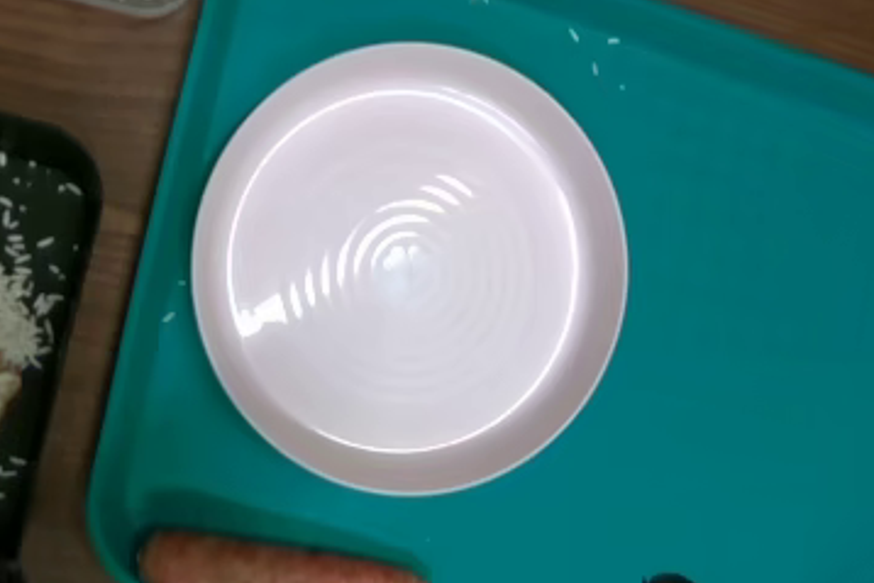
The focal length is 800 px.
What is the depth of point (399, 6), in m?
0.344
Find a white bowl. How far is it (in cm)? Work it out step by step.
Position in the image: (413, 245)
Edge pixels: (410, 45), (410, 493)
Size in pixels = 493 - 45 = 448 px
True size: about 19.0 cm
Depth = focal length * true size / size in pixels = 800 * 19.0 / 448 = 33.9 cm
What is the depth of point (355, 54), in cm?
32.5
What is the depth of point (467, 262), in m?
0.351
